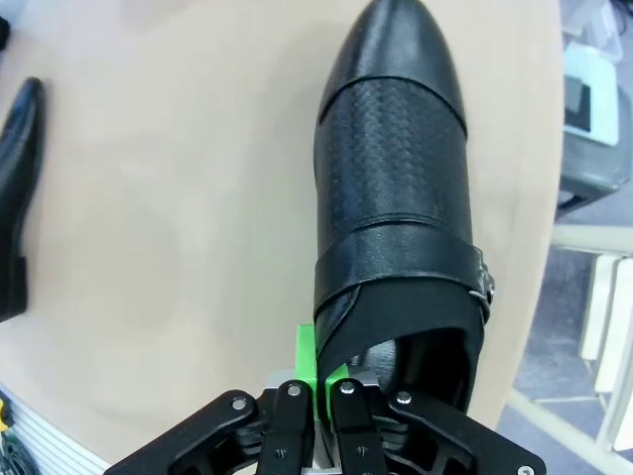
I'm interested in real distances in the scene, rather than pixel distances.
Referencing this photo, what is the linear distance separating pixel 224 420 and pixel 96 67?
34.9cm

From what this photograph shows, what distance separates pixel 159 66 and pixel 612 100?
2.684 ft

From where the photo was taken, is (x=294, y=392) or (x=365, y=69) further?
(x=365, y=69)

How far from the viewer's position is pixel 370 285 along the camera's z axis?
11.6 cm

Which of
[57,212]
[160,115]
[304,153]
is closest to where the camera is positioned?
[304,153]

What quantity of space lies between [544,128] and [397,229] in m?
0.169

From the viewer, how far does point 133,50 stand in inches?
10.77

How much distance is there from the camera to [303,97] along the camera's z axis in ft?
0.795

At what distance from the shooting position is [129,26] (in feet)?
0.901

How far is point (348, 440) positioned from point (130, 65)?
1.091ft

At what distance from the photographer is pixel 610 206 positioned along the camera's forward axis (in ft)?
2.895

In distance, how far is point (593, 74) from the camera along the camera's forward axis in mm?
555

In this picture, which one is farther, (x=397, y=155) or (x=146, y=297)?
(x=146, y=297)

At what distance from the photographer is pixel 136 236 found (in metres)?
0.280

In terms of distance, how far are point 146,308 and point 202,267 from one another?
68mm

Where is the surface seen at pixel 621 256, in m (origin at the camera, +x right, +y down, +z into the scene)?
(0.669, 0.038, 0.602)

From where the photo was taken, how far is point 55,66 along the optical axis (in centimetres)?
30.0

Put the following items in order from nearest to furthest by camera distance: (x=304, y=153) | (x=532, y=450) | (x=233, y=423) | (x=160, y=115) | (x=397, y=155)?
(x=233, y=423), (x=397, y=155), (x=304, y=153), (x=160, y=115), (x=532, y=450)

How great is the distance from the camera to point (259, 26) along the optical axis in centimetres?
24.6

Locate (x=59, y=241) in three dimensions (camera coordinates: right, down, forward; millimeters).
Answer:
(-257, 3, 304)

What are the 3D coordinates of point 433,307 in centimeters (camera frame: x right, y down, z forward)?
(3.7, 2.2, 10.9)

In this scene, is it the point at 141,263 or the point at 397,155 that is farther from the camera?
the point at 141,263

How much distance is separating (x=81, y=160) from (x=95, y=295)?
0.421 feet
